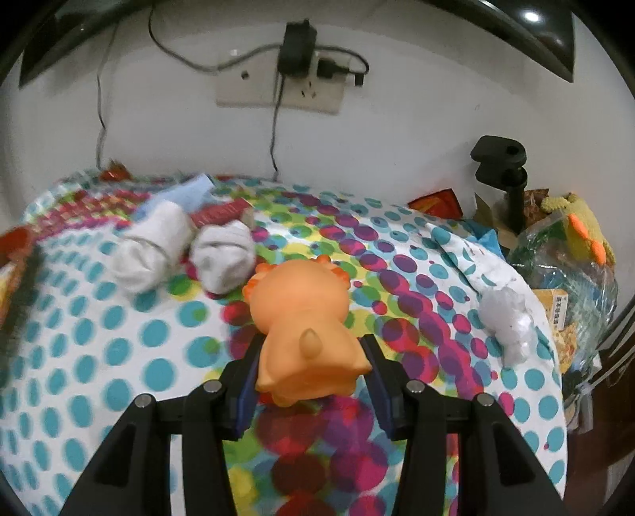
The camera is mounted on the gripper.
Would you say the black clamp @ x=504, y=167 or the dotted cloth @ x=119, y=349 is farther from the camera?

The black clamp

Would you say the crumpled white bag @ x=506, y=318 or the wall socket @ x=274, y=86 is farther from the camera?

The wall socket

Would you say the orange toy animal @ x=304, y=322 or the red box @ x=220, y=212 is farther from the camera?

The red box

Would you say point x=499, y=145 or point x=334, y=342 is farther from the camera?

Point x=499, y=145

